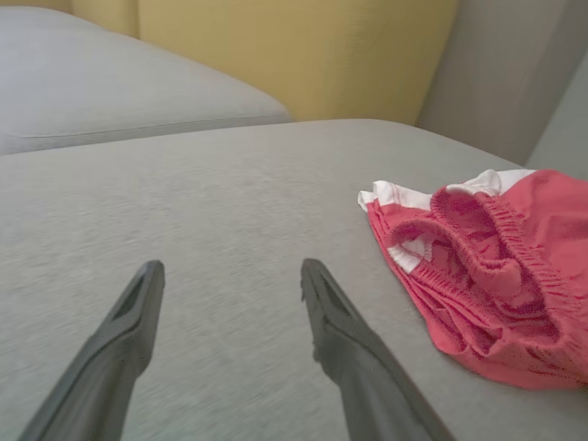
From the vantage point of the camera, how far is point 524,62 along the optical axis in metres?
0.764

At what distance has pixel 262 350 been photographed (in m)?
0.163

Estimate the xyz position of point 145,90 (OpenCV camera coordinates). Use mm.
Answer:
(-264, -235, 603)

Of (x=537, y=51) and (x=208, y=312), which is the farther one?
(x=537, y=51)

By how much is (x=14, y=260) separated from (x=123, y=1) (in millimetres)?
1643

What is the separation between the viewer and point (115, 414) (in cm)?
6.4

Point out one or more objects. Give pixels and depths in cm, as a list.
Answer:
- paler grey cushion (95, 82): 58.6 cm
- red shorts (524, 285): 20.3 cm

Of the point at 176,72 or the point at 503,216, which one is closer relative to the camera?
the point at 503,216

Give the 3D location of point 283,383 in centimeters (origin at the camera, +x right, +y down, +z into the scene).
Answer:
(-0.4, 7.3, 15.3)

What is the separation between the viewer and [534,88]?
0.787 metres

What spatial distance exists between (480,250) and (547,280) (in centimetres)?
3.6

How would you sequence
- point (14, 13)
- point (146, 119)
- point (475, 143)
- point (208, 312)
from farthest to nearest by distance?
point (14, 13), point (475, 143), point (146, 119), point (208, 312)

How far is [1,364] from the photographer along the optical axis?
0.121 m

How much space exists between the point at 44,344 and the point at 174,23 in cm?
127.8

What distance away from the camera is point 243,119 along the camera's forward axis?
652 mm

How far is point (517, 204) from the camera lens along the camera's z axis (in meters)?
0.242

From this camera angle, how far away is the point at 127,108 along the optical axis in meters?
0.539

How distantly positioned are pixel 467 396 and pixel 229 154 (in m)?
0.273
